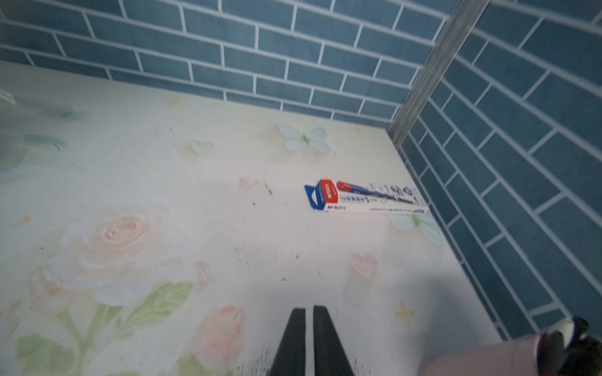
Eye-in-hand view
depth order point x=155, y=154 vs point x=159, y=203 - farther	point x=155, y=154
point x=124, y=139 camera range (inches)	12.6
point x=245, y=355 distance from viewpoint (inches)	7.6
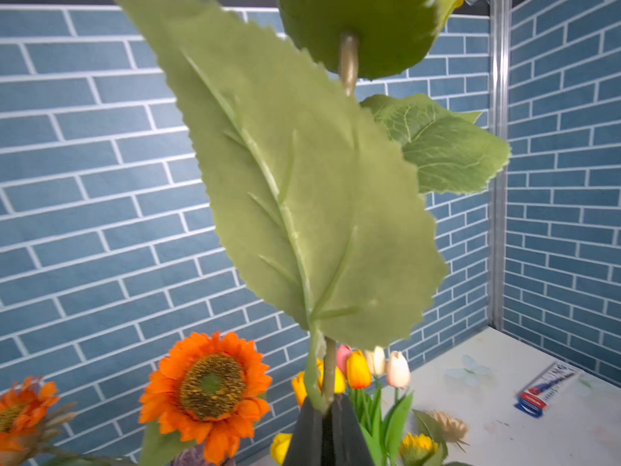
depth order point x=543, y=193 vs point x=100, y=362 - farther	point x=543, y=193
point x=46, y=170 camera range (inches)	16.6
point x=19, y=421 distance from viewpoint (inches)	8.9
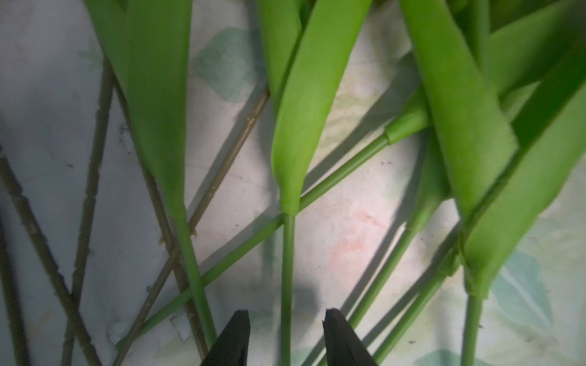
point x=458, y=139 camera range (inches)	2.7
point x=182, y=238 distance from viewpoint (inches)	3.5
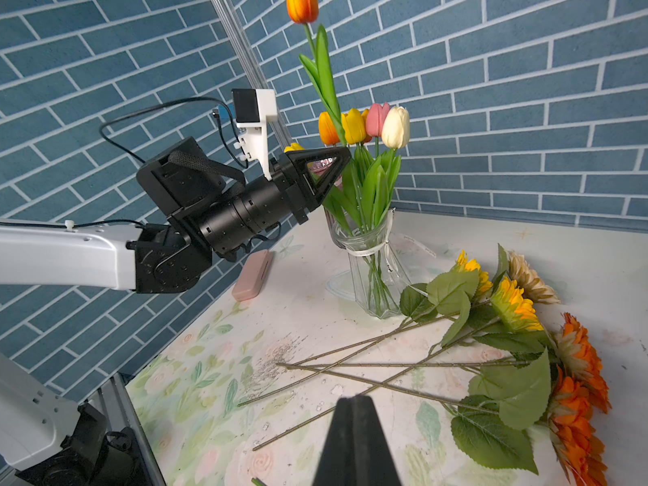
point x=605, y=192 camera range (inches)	17.2
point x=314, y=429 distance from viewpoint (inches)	15.9
